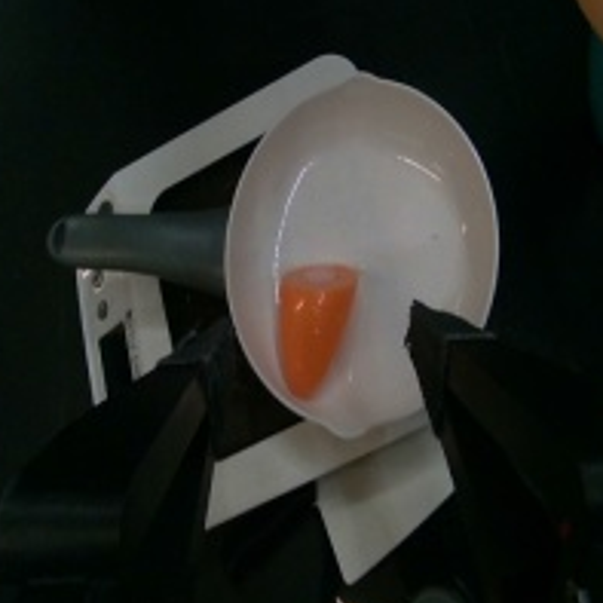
Of the point at 433,71 and the point at 362,518, which one is farther from the camera?
The point at 433,71
closest to cam between the point at 273,65 and the white ladle bowl located at 396,197?
The white ladle bowl located at 396,197
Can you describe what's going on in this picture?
A pale, round pan with a dark grey handle holds an orange piece that looks like the end of a carrot. Two dark gripper fingers reach in from the bottom of the view. Beneath the pan are some flat white pieces, and the background is very dark.
Estimate depth: the point at 359,188. I need it in centimeters. Roughly is fine.
Around 22 centimeters
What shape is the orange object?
It is a tapered cone with a flat top and a rounded tip.
